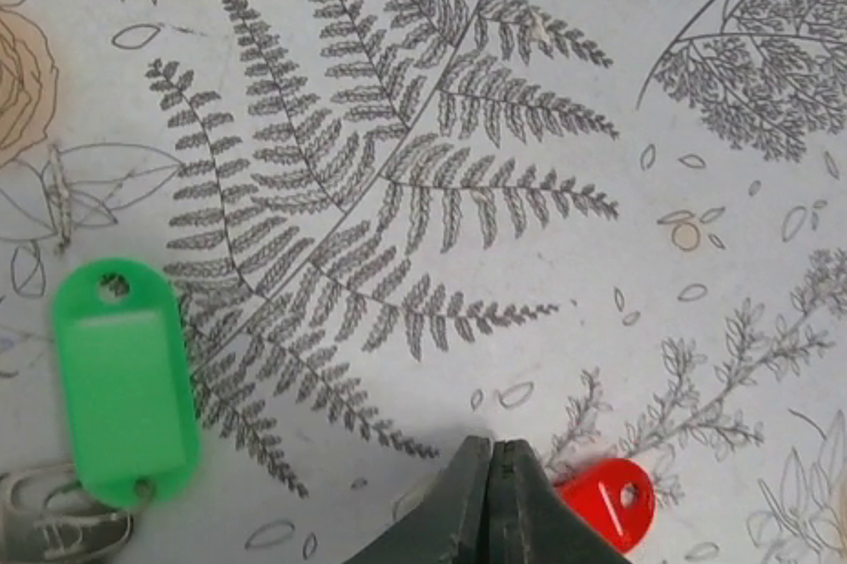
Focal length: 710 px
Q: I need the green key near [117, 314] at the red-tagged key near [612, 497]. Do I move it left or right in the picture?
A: right
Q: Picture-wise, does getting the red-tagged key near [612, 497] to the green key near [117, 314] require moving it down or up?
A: up
